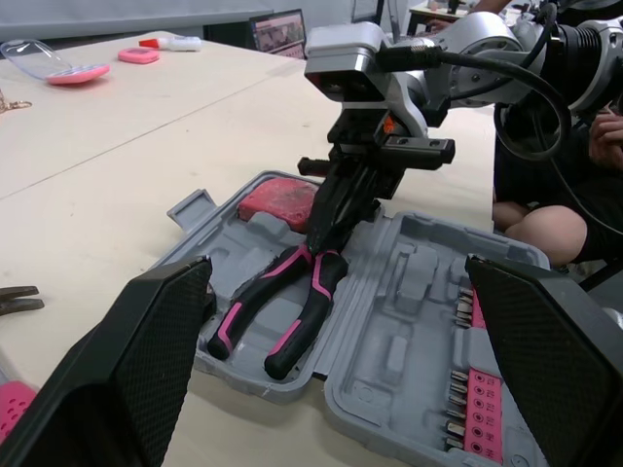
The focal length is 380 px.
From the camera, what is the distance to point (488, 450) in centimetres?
16.7

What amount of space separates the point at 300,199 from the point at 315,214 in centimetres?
8.2

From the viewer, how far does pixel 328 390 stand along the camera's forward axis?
0.19 meters

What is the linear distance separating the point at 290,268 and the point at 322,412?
3.71 inches

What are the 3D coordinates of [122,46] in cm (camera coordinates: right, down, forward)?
(-40.6, -40.5, 79.8)

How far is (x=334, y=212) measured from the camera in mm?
234

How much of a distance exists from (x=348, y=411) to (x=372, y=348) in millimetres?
48

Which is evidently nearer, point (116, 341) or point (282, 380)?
point (116, 341)

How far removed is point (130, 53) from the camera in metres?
0.70

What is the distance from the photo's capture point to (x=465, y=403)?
0.19m

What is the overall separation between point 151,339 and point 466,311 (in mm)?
222

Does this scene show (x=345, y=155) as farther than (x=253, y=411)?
Yes

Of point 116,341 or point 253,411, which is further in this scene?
point 253,411

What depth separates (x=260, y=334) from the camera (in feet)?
0.74

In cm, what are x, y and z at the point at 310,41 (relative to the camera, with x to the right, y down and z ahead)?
(-0.1, -11.2, 21.6)

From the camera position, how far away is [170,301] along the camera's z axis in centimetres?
7.4

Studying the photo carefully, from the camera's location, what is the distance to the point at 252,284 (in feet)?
0.79

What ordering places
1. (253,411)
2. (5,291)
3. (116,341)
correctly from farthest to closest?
(5,291)
(253,411)
(116,341)

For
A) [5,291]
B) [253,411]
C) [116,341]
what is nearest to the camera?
[116,341]

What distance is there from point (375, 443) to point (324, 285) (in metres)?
0.09

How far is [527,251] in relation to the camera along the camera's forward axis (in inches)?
11.55

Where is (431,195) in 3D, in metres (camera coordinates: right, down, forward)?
(0.126, -0.042, 0.396)

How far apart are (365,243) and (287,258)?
6.4cm
